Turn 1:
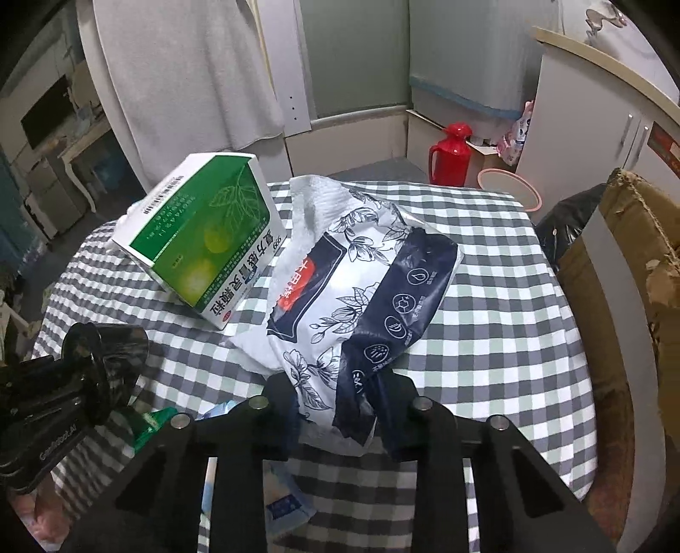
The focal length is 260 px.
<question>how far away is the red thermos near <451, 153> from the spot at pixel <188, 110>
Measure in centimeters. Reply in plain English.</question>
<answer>About 87.5 cm apart.</answer>
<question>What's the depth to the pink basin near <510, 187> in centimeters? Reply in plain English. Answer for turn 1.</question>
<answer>69.1 cm or so.</answer>
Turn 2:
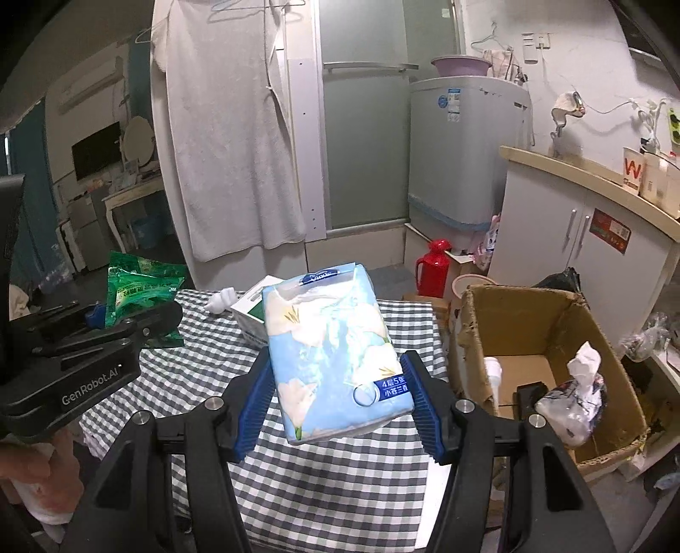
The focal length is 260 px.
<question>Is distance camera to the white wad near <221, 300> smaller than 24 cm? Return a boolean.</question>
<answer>False</answer>
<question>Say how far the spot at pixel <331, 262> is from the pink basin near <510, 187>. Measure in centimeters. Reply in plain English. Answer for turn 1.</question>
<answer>About 87.4 cm, straight-line.</answer>
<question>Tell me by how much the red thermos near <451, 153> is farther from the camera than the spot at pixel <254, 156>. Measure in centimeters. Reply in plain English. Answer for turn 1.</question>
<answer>56.1 cm.</answer>
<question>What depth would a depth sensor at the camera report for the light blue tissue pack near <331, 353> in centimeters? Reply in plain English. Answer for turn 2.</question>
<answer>Around 10.0 cm.</answer>
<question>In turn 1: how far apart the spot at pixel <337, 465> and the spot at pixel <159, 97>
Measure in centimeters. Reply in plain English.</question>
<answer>My estimate is 99.7 cm.</answer>
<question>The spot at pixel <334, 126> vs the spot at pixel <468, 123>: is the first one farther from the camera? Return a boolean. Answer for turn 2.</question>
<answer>True</answer>
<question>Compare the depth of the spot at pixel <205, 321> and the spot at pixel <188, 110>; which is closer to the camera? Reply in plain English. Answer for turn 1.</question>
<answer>The spot at pixel <205, 321> sits closer.</answer>
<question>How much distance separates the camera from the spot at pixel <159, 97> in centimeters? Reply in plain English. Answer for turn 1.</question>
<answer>The camera is 52.5 cm from the spot at pixel <159, 97>.</answer>
